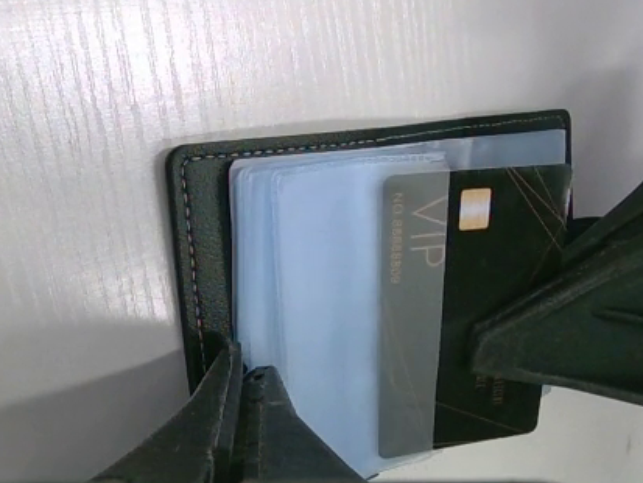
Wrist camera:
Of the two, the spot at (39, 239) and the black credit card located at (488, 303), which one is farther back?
The black credit card located at (488, 303)
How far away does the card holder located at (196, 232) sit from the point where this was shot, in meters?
0.137 meters
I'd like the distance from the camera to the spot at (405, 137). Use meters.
0.169 meters
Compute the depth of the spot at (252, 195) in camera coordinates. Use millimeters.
140 millimeters
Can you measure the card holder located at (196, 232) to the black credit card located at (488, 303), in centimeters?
8.8 centimeters
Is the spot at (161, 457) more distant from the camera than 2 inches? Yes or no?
Yes
